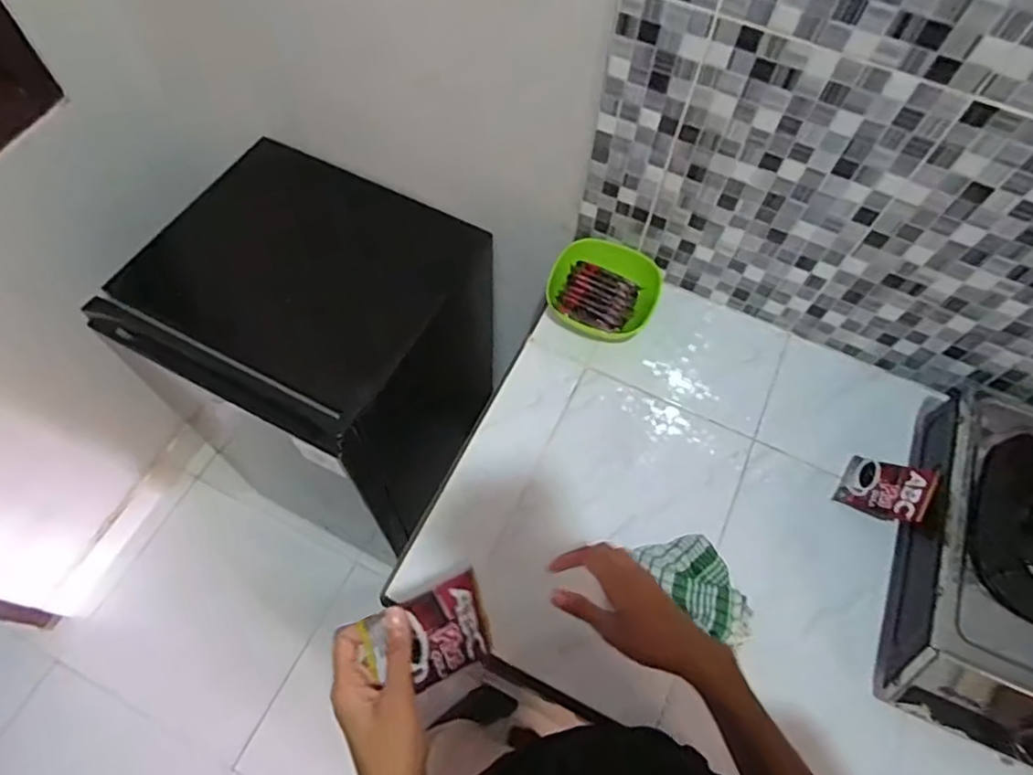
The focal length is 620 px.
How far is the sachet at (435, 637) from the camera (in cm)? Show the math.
Opposite edges: (361, 664), (481, 607)
Actual size: about 10.4 cm
Apparent size = sqrt((481 - 361)^2 + (664 - 607)^2) = 133 px
Depth = focal length * actual size / apparent size = 620 * 10.4 / 133 = 48.5 cm
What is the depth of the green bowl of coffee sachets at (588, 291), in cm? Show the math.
Opposite edges: (551, 270), (654, 309)
Actual size: about 15.7 cm
Apparent size = sqrt((654 - 551)^2 + (309 - 270)^2) = 110 px
Depth = focal length * actual size / apparent size = 620 * 15.7 / 110 = 88.5 cm
